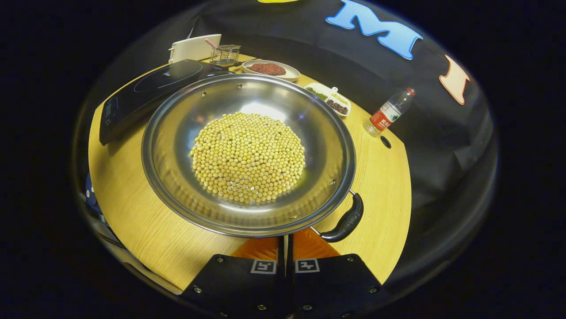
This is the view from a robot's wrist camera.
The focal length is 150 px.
From the viewpoint of this photo, point <351, 82> is 16.7 inches away.
From the viewpoint of this photo, point <299, 138> is 8.7 inches away.
Point <375, 248> appears at a camera distance of 6.9 inches.
Point <285, 123> lies at roughly 8.9 inches from the camera.
Comparing point <369, 121> with point <206, 110>, the object at greater depth is point <369, 121>.
Point <373, 138> appears at a camera distance of 14.6 inches.
Straight-line distance, point <373, 138> to point <206, 110>: 17.2 inches.
